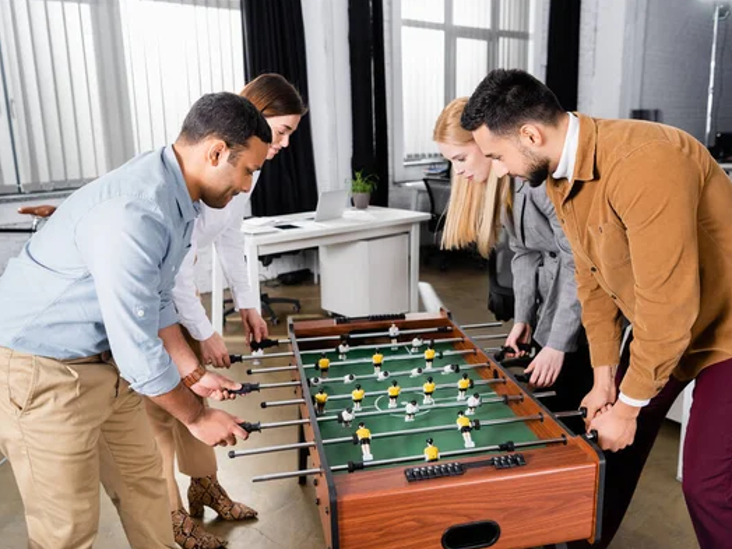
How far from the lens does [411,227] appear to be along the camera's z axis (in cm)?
446

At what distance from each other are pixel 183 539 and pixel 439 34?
5696 mm

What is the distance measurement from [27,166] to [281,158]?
195 centimetres

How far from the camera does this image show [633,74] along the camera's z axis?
6689mm

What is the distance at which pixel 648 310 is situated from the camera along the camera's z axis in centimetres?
121

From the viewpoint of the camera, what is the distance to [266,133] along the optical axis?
131cm

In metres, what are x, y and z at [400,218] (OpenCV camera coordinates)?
(0.24, -0.39, 4.33)

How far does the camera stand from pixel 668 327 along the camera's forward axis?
1199 millimetres

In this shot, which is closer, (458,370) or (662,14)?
(458,370)

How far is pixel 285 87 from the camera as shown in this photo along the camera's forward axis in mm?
1990

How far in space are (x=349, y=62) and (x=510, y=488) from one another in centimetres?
501

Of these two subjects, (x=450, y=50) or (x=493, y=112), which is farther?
(x=450, y=50)

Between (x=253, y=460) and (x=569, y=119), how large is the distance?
6.24 feet

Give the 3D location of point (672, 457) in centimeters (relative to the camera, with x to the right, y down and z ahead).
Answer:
(125, 74, 251)

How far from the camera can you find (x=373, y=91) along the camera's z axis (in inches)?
227

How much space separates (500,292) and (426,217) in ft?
4.75

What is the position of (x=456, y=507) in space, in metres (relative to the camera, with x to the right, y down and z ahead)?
(0.17, 0.43, 1.15)

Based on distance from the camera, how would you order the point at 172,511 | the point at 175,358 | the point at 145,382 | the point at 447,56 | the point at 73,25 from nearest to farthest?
the point at 145,382
the point at 175,358
the point at 172,511
the point at 73,25
the point at 447,56

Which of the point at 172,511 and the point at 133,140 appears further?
the point at 133,140

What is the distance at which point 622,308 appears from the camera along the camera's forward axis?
1452 millimetres

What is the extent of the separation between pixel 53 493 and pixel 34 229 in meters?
2.83

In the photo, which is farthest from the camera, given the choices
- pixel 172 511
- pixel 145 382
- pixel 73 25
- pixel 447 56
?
pixel 447 56

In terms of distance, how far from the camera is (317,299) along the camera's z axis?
5.08 meters
